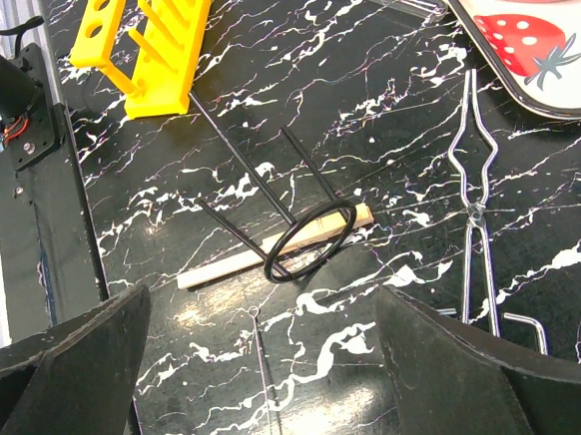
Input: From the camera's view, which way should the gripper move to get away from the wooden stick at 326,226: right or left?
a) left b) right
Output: a
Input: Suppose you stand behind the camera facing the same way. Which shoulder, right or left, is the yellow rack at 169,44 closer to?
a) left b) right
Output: a
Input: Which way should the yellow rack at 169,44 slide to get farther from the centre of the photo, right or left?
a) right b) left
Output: b
